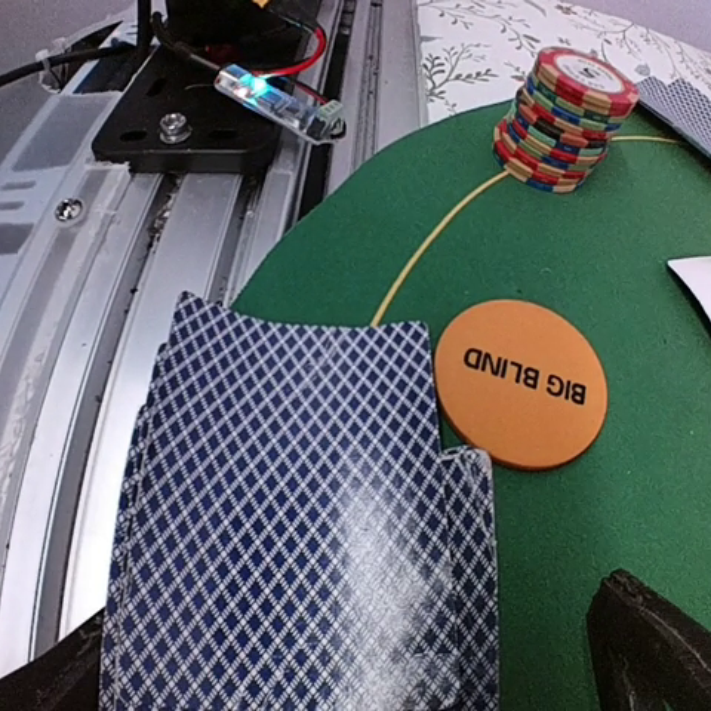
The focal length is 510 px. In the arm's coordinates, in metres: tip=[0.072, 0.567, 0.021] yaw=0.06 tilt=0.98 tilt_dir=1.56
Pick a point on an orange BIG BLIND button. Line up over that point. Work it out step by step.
Orange BIG BLIND button: pixel (522, 384)
Where the gripper would land: (382, 611)
Offset right in the picture ≈ 0.037 m
Offset up in the picture ≈ 0.054 m
Picture right, in the arm's axes = (cos(yaw), sin(yaw)) = (cos(0.06), sin(0.06)) = (0.998, 0.060)
Picture up, in the arm's axes = (-sin(yaw), cos(yaw)) = (-0.060, 0.998)
Move = offset right × picture right + offset up × picture up = 0.037 × (0.998, 0.060) + 0.054 × (-0.060, 0.998) = (0.034, 0.056) m
Goal = tip + move = (0.072, 0.567) + (0.034, 0.056) = (0.106, 0.623) m
Length of the move = √(0.034² + 0.056²) = 0.066 m
Lined up to begin with (within 0.02 m)? 0.066 ≥ 0.02, so no
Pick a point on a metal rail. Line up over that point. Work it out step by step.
Metal rail: pixel (33, 298)
Where the gripper would land: (382, 611)
Offset right in the picture ≈ -0.104 m
Offset up in the picture ≈ 0.079 m
Picture right, in the arm's axes = (cos(yaw), sin(yaw)) = (cos(0.06), sin(0.06)) = (0.998, 0.060)
Picture up, in the arm's axes = (-sin(yaw), cos(yaw)) = (-0.060, 0.998)
Move = offset right × picture right + offset up × picture up = -0.104 × (0.998, 0.060) + 0.079 × (-0.060, 0.998) = (-0.109, 0.073) m
Goal = tip + move = (0.072, 0.567) + (-0.109, 0.073) = (-0.037, 0.640) m
Length of the move = √((-0.109)² + 0.073²) = 0.131 m
Lined up to begin with (within 0.02 m)? 0.131 ≥ 0.02, so no
